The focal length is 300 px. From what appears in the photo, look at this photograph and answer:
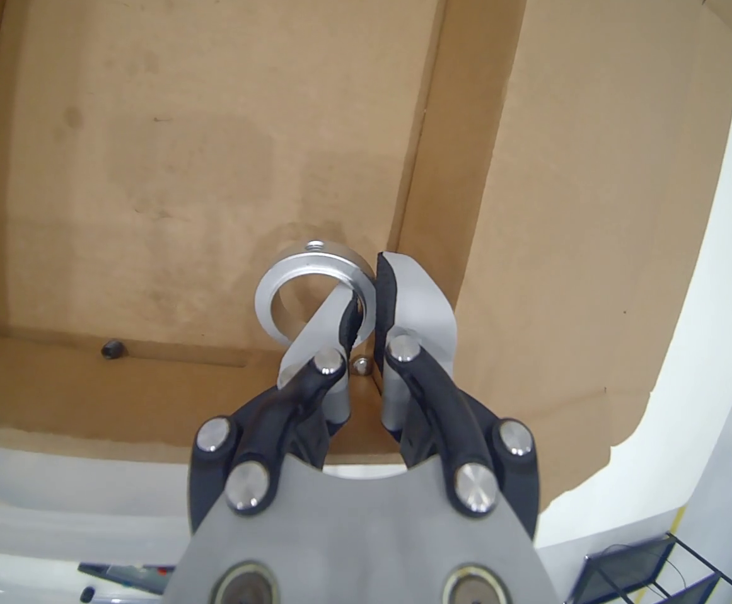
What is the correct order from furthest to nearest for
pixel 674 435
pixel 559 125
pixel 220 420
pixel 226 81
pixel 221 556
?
1. pixel 674 435
2. pixel 226 81
3. pixel 559 125
4. pixel 220 420
5. pixel 221 556

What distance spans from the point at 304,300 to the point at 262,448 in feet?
0.34

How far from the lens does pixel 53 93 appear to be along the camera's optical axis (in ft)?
0.38

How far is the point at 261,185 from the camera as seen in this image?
0.480 feet

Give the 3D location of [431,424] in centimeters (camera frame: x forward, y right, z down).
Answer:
(7.5, 1.6, 3.0)

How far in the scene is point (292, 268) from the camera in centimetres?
10.8

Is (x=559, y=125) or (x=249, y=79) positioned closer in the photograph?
(x=559, y=125)

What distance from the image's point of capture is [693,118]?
191mm

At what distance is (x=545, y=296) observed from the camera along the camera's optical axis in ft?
0.46

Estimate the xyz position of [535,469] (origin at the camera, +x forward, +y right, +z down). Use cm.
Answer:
(6.7, 3.8, 3.7)

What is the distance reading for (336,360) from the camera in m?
0.09

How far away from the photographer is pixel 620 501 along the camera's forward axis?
297 millimetres

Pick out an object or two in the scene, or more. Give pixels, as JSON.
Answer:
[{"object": "metal ring", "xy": [316, 290]}]

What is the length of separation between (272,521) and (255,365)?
0.12 metres

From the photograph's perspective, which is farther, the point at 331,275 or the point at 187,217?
the point at 187,217

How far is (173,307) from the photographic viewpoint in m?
0.15

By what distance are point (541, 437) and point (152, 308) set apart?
22.5 centimetres

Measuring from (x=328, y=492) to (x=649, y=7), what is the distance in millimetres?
248
